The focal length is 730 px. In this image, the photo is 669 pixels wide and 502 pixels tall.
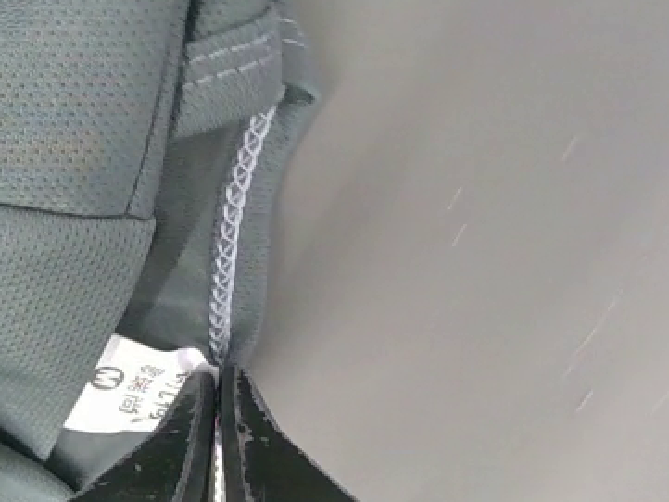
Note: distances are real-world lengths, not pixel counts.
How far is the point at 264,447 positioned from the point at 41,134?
61 millimetres

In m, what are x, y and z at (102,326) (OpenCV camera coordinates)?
(-0.043, 0.014, 0.131)

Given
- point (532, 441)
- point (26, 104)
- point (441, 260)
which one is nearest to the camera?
point (26, 104)

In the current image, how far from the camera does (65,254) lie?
0.399ft

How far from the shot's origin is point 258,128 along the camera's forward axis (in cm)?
13.0

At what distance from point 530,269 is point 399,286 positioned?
3.1 centimetres

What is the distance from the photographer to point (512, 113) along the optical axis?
0.483 feet

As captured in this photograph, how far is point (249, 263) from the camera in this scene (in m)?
0.138

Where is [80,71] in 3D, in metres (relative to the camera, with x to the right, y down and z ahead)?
(-0.040, -0.028, 0.110)

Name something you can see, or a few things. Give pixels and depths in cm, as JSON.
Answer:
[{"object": "white label", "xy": [136, 388], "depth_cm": 14.3}]

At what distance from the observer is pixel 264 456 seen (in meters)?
0.094

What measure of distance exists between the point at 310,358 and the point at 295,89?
0.185 feet

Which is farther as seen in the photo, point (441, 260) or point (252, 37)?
point (441, 260)

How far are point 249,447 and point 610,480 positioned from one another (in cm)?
14.0

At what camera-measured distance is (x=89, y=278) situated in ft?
0.412

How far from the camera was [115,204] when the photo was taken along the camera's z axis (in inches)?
4.77

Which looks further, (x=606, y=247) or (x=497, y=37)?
(x=606, y=247)

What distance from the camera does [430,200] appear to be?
5.85 inches
